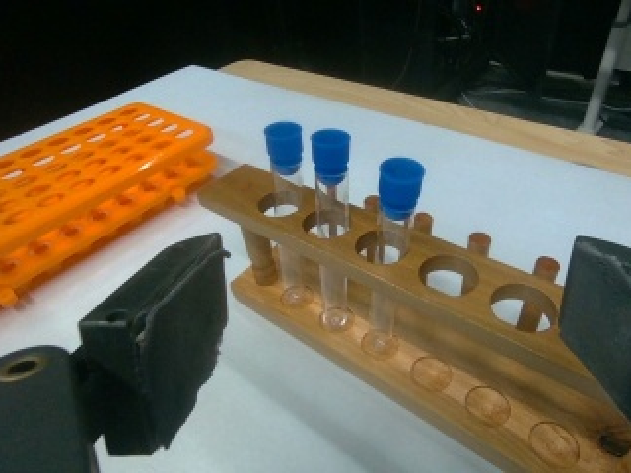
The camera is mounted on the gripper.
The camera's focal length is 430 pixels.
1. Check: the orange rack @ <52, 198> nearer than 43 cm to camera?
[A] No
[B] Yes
B
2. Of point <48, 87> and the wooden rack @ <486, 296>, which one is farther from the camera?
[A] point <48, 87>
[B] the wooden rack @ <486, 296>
A
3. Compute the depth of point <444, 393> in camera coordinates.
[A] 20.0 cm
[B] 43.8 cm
A
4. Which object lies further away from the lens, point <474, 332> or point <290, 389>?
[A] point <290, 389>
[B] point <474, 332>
A
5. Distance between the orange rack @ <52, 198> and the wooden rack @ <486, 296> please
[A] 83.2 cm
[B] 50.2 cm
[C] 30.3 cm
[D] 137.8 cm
C
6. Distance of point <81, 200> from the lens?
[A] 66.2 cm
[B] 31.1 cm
B
